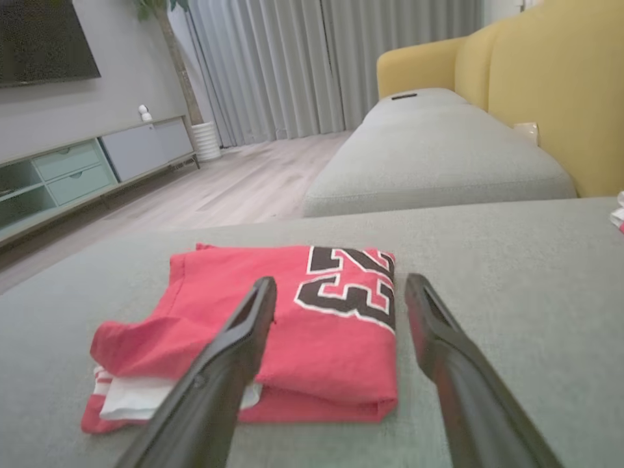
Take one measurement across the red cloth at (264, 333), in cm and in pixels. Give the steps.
True size ≈ 19.7 cm
Endpoints: (96, 330), (394, 336)
Size in pixels = √((394 − 96)² + (336 − 330)²) = 298 px
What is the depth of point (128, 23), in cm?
268.4
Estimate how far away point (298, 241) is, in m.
0.390
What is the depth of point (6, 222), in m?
1.640
